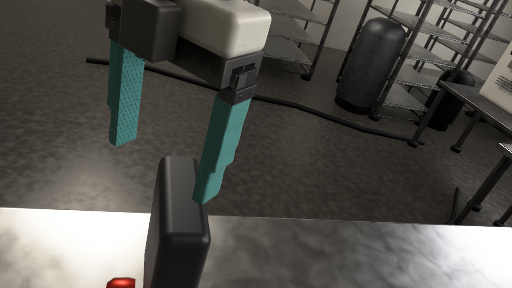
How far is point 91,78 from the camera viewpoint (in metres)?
2.952

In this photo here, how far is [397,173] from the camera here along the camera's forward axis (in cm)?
297.9

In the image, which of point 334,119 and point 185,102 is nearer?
point 185,102

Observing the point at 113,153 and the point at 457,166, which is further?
the point at 457,166

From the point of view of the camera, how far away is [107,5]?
0.264 metres

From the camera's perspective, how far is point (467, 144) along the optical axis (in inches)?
154.87

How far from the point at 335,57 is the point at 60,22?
362.9cm

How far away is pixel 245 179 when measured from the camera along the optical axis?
7.777ft

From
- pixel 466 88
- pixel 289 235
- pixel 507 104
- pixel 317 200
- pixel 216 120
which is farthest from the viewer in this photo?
pixel 466 88

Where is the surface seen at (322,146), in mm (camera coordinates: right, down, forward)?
(548, 21, 3026)

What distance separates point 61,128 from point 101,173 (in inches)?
19.88

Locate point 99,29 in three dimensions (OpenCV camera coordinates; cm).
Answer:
(-166.2, -121.6, 389.5)

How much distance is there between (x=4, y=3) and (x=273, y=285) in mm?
4446

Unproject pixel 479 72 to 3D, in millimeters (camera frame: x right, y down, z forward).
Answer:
(4173, -1335, 6850)

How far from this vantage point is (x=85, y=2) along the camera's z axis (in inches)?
178.29

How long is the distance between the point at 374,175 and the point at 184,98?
1.665 meters

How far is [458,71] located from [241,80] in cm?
403.9

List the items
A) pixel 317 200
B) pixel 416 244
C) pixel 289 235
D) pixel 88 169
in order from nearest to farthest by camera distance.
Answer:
1. pixel 289 235
2. pixel 416 244
3. pixel 88 169
4. pixel 317 200

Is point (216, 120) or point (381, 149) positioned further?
point (381, 149)

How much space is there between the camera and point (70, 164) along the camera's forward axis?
2.057 metres

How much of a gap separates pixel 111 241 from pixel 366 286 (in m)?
0.480

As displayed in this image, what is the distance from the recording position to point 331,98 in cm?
400.7

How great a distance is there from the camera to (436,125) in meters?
4.020
